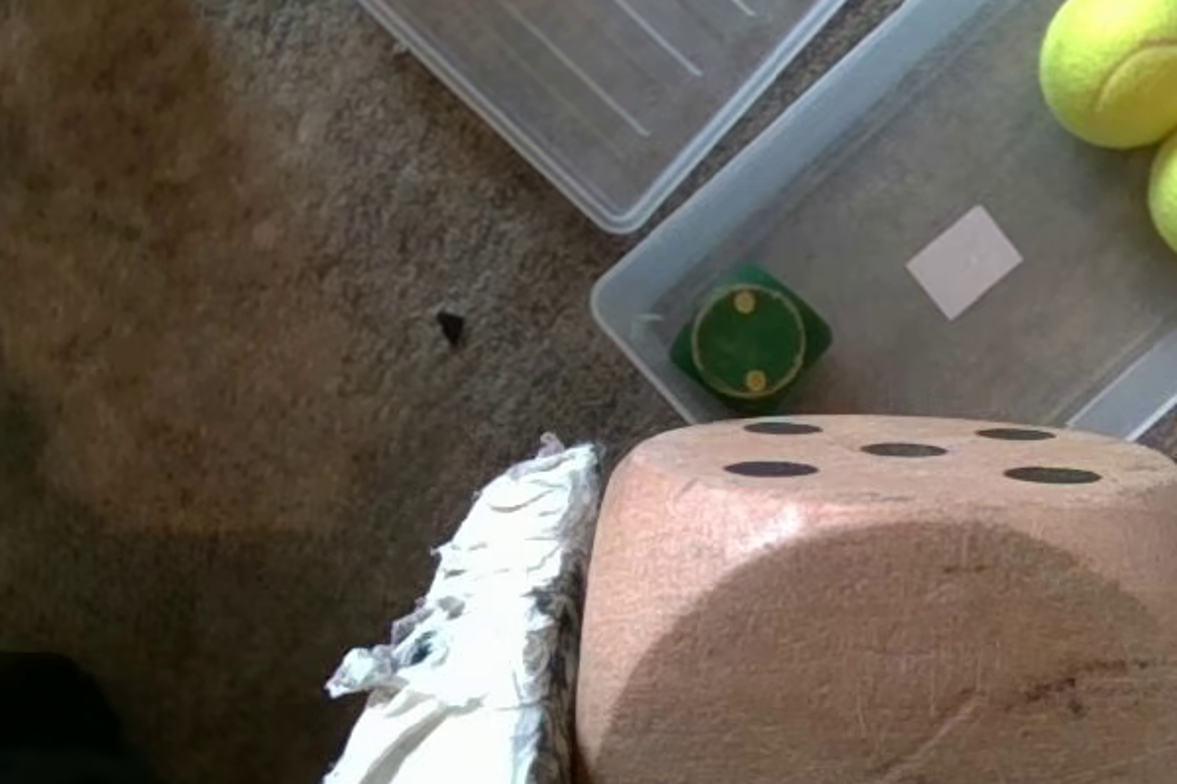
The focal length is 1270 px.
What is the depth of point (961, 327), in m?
0.557
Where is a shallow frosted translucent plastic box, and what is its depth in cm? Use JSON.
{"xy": [920, 140], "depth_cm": 54.9}
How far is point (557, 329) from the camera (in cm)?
56.5
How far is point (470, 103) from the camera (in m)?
0.539
